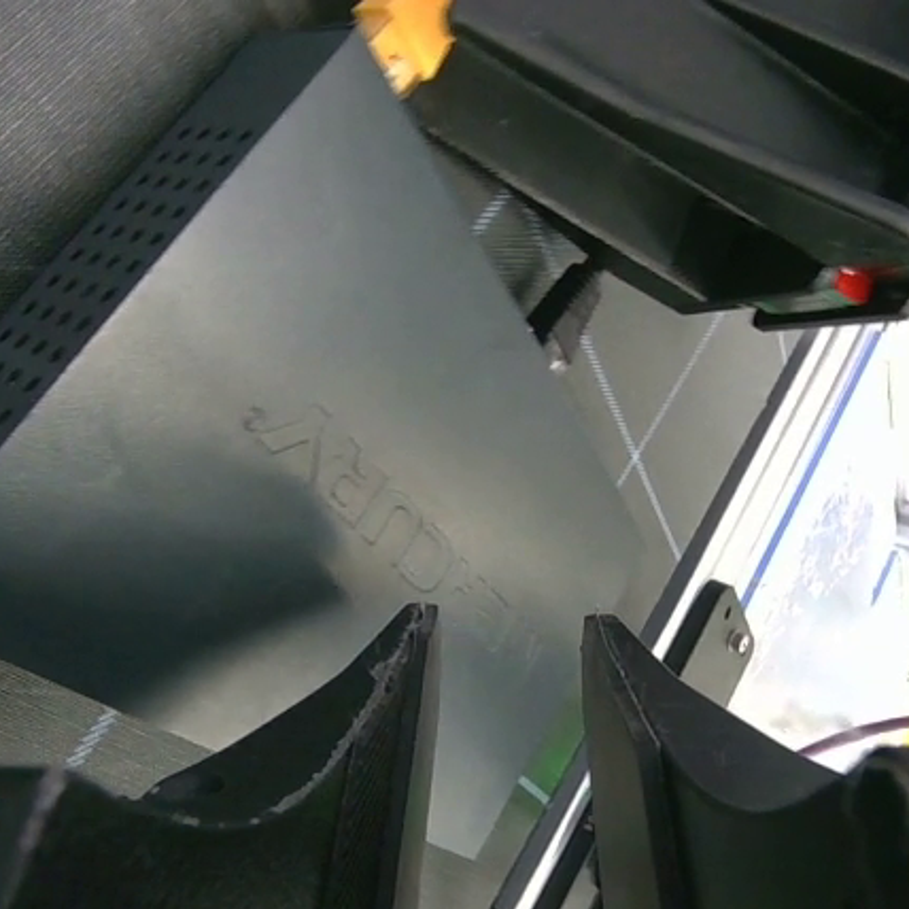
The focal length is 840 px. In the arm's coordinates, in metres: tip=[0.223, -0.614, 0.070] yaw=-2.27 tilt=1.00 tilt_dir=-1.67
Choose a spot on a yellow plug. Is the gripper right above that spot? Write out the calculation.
Yellow plug: at (408, 37)
Where the gripper would land: (411, 580)
Offset right in the image ≈ 0.008 m
Offset up in the image ≈ 0.094 m
Image right, in the arm's axes = (cos(yaw), sin(yaw)) = (cos(-2.27), sin(-2.27)) = (-0.644, -0.765)
Image up, in the arm's axes = (-sin(yaw), cos(yaw)) = (0.765, -0.644)
Move = offset right · image right + offset up · image up = 0.008 · (-0.644, -0.765) + 0.094 · (0.765, -0.644) = (0.067, -0.067) m
Goal = tip + move = (0.223, -0.614) + (0.067, -0.067) = (0.290, -0.681) m
Length of the move = √(0.067² + (-0.067)²) = 0.095 m
Lined up (within 0.02 m)? 0.095 ≥ 0.02, so no
